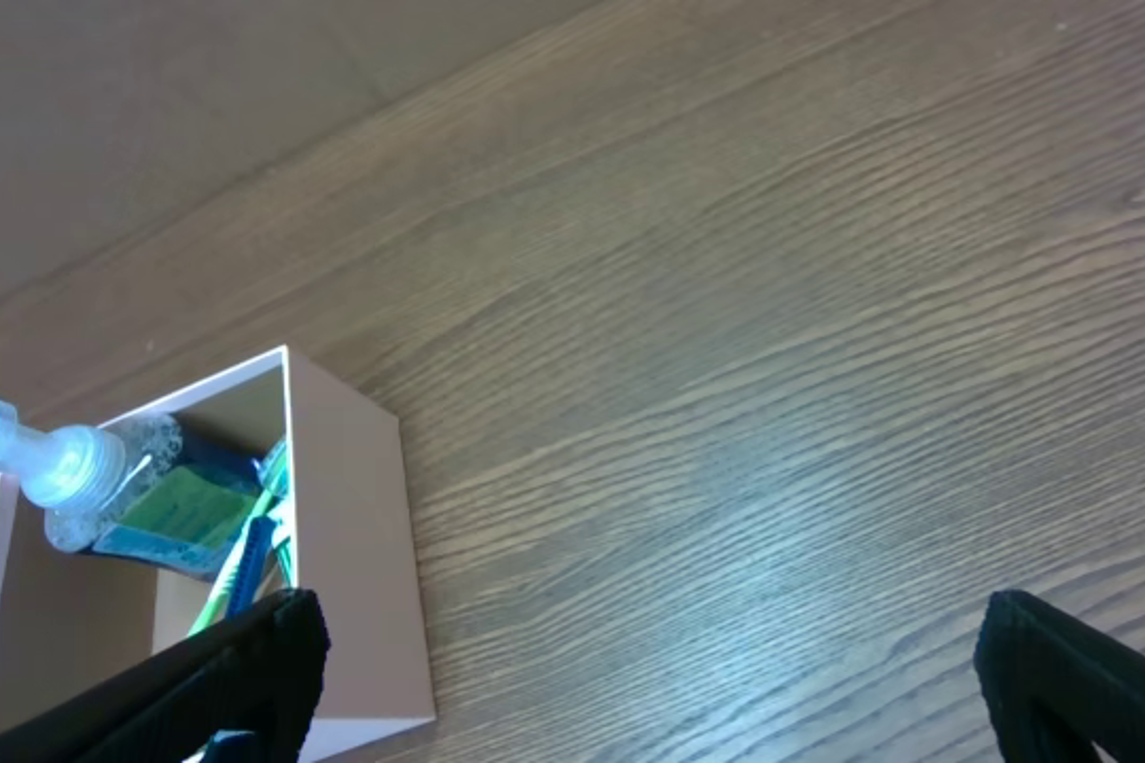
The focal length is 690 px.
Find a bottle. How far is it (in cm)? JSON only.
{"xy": [145, 490], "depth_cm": 35.1}
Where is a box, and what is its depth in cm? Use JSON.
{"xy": [75, 615], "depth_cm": 38.3}
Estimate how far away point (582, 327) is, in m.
0.44
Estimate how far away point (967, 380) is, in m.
0.36
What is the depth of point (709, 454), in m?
0.38
